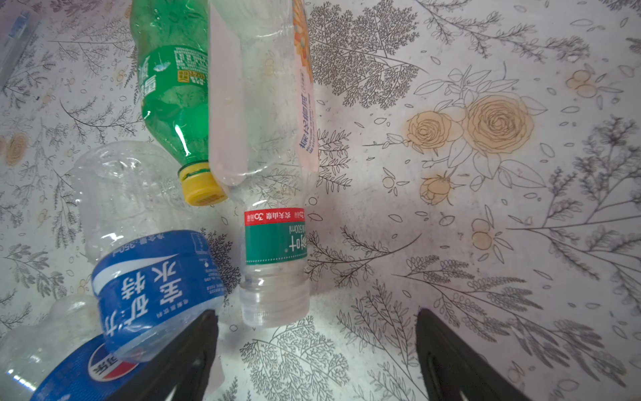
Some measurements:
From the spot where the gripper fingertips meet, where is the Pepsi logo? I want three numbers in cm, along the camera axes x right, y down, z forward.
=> [-12.3, 4.7, 3.9]
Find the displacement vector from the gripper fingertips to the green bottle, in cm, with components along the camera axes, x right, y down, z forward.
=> [-10.4, -16.4, 6.5]
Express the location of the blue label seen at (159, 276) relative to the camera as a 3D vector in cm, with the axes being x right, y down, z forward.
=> [-8.6, 4.1, 12.3]
